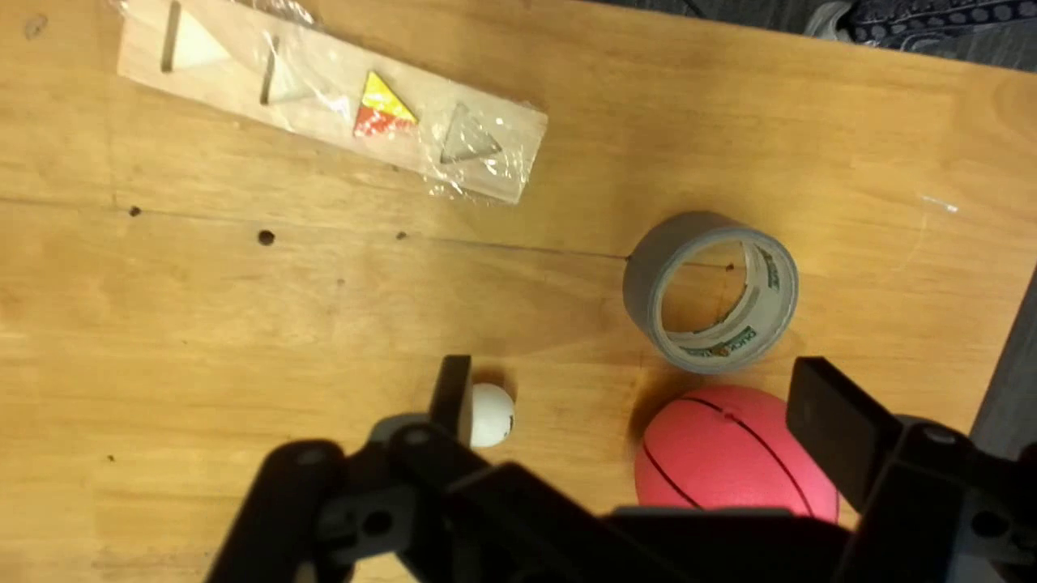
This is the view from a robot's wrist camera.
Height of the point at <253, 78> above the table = 0.016 m
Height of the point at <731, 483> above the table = 0.103 m
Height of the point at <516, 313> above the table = 0.000 m
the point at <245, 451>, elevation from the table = 0.000 m
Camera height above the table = 0.359 m
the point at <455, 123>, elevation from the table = 0.017 m
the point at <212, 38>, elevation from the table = 0.016 m
